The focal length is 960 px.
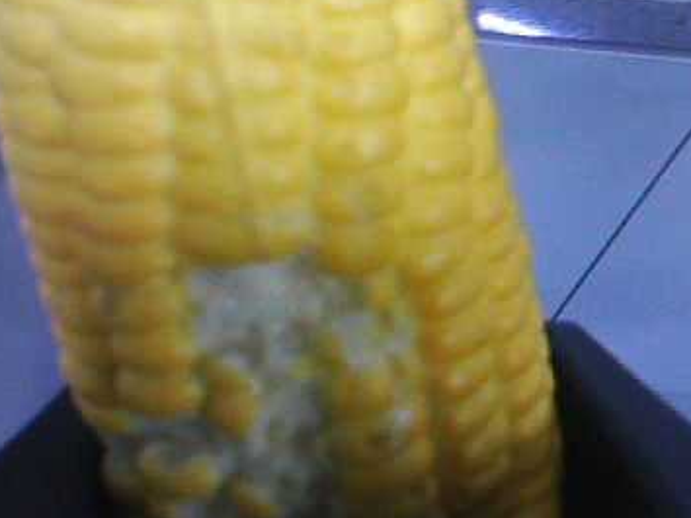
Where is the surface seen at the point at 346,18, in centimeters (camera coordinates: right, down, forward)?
(0.0, -2.0, 7.9)

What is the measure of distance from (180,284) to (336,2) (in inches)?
1.07

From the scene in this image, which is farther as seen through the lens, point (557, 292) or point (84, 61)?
point (557, 292)

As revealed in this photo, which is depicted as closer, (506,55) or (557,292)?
(506,55)

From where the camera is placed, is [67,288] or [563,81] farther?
[563,81]

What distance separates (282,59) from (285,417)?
32 millimetres

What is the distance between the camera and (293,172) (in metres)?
0.081

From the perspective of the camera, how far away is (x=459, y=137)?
8.7 cm

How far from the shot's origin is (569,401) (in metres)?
0.101

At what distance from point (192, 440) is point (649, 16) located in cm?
48.7

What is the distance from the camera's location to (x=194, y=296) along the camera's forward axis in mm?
83

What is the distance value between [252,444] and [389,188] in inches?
1.02

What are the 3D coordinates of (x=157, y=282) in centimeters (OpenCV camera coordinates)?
(-1.6, 0.2, 8.2)

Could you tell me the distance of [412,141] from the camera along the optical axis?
8.3 cm

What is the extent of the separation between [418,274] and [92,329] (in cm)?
2.9

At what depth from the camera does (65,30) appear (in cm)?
7.5

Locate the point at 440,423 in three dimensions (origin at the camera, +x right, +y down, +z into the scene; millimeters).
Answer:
(9, 15, 91)

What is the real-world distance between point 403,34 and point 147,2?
2.2cm

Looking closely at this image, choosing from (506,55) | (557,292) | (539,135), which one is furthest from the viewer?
(557,292)

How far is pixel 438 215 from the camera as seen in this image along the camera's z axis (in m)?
0.086

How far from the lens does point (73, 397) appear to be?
0.100 meters

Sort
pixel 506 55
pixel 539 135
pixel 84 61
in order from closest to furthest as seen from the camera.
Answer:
pixel 84 61, pixel 506 55, pixel 539 135

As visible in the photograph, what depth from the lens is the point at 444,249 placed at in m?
0.087
